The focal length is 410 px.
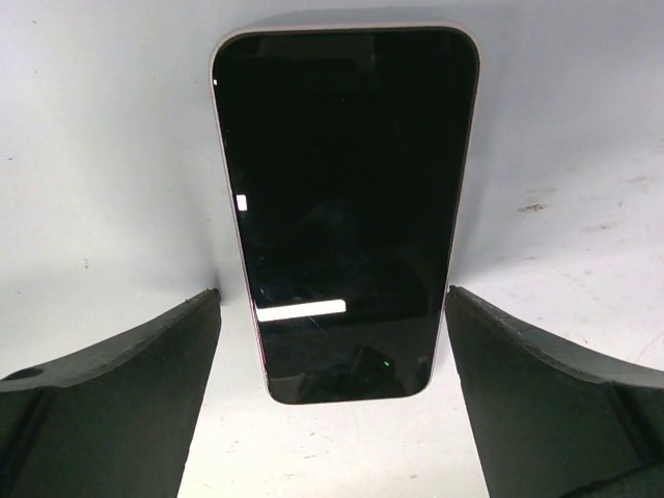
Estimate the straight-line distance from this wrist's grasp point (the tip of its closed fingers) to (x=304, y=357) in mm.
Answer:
32

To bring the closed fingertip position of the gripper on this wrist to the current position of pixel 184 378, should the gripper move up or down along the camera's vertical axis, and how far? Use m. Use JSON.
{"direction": "down", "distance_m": 0.021}

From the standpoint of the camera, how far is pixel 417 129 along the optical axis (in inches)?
4.62

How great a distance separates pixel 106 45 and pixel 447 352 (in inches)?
6.35

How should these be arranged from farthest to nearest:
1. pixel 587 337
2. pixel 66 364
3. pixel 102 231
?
pixel 587 337, pixel 102 231, pixel 66 364

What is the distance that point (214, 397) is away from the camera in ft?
0.580

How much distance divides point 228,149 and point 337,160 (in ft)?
0.104

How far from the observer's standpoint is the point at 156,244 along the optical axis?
13.5 cm

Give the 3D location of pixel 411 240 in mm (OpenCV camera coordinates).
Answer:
(27, -2, 136)

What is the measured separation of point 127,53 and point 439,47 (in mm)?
83

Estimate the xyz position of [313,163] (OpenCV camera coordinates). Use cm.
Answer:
(-0.5, -2.4, 12.0)

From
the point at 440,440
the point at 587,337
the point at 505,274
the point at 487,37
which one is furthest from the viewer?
the point at 440,440

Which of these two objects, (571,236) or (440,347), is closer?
(571,236)

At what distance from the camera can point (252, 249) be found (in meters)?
0.134

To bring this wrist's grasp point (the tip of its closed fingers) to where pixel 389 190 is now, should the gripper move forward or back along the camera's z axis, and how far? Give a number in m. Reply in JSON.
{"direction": "back", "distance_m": 0.023}

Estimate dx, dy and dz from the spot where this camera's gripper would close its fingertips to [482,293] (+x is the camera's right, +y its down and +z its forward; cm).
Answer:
(6.2, 0.1, 0.7)

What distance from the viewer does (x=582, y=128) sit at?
0.411 feet

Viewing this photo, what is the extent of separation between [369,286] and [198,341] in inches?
2.39

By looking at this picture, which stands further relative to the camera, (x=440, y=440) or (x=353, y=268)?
(x=440, y=440)

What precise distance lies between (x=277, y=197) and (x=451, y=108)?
0.058m

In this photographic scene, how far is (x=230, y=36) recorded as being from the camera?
104 mm

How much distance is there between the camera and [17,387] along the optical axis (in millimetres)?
63

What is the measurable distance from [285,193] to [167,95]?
0.139 feet

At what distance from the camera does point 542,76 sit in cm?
11.6

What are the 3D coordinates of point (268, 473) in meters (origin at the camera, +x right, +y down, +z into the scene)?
(-0.033, 0.121, 0.209)

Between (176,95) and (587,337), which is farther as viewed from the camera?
(587,337)

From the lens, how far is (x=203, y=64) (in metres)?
0.109
